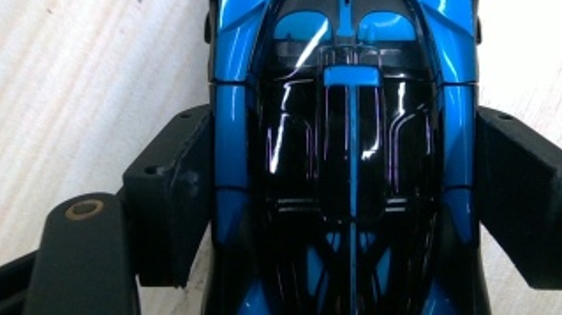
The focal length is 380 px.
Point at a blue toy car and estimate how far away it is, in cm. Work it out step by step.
Location: (344, 27)
Opposite edges: (212, 103), (474, 103)
Apparent span = 474 - 212 = 262 px
Real span ~ 5.7 cm
Depth = focal length * real span / apparent span = 380 * 5.7 / 262 = 8.3 cm
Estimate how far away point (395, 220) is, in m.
0.075
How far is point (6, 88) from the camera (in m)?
0.126
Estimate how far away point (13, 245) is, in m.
0.125
